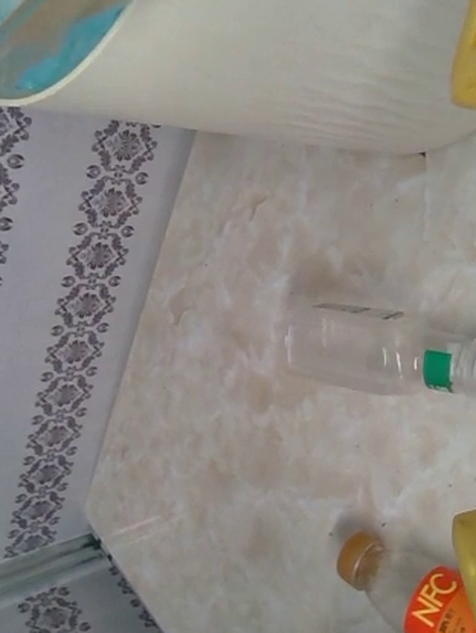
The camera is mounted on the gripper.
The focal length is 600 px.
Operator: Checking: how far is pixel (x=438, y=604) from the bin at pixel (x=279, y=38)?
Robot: about 36.3 cm
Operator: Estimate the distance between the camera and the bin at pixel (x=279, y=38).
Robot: about 23.4 cm
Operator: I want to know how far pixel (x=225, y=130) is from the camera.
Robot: about 32.5 cm
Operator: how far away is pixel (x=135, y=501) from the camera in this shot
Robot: about 74.2 cm
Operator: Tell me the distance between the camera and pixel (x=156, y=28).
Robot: about 20.0 cm
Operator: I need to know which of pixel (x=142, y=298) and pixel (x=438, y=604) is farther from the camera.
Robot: pixel (x=142, y=298)
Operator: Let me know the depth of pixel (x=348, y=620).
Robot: about 51.5 cm
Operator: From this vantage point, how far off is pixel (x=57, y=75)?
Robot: about 22.4 cm
